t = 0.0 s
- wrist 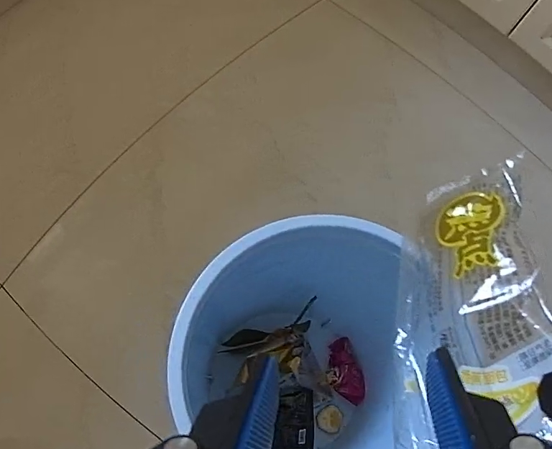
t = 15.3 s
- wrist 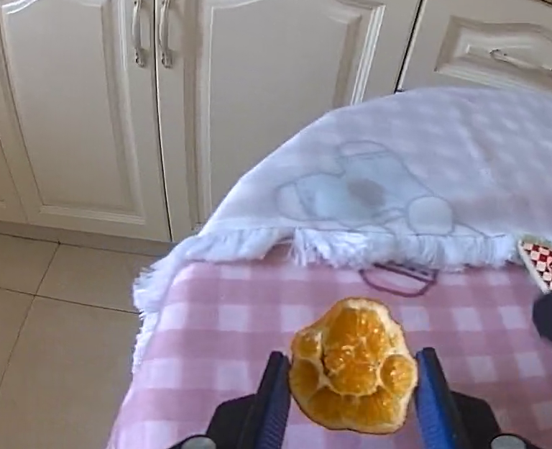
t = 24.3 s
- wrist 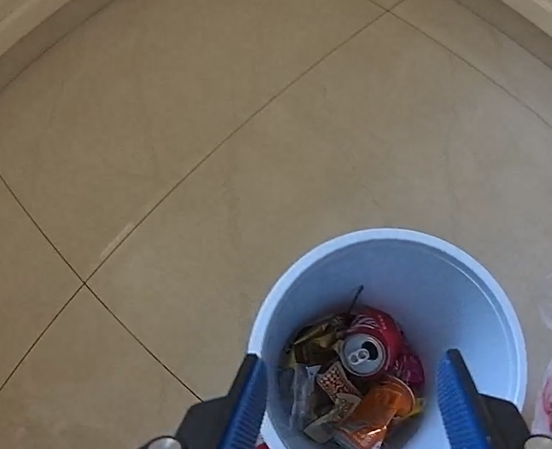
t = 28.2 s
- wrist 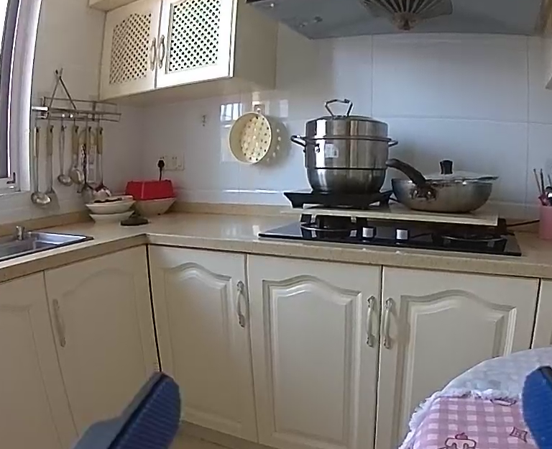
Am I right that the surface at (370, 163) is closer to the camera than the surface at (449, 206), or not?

No.

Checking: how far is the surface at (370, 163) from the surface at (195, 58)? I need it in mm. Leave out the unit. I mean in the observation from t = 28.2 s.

794

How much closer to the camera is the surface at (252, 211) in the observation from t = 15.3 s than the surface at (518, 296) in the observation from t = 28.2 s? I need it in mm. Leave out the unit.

733

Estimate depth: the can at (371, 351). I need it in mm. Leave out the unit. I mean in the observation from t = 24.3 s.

494

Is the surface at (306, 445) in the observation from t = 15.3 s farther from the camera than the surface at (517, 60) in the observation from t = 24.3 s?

No.

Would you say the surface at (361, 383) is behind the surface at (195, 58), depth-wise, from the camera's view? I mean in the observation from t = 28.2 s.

No.

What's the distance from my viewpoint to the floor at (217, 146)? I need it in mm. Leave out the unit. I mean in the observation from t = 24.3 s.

702

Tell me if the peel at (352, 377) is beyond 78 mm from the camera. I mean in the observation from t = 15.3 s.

Yes.

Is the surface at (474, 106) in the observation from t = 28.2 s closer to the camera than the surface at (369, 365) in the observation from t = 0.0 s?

No.

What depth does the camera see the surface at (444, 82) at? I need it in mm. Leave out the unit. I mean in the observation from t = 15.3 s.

648

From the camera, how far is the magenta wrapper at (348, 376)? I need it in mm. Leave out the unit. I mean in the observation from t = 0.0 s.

516

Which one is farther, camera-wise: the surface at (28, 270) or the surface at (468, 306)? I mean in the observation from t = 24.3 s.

surface at (28, 270)

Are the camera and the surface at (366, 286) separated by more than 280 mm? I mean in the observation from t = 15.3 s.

No.

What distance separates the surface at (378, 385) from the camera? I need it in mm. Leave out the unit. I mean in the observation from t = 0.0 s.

489

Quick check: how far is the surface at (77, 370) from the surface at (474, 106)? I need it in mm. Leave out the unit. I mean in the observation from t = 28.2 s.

1571

